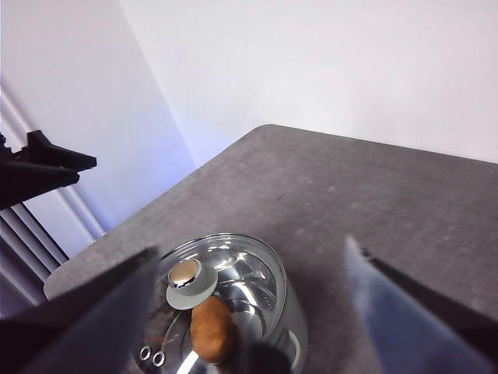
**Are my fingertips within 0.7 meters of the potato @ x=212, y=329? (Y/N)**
Y

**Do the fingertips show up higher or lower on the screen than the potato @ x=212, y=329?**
higher

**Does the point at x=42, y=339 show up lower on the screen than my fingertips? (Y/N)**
Y

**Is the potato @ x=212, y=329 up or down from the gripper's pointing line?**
down

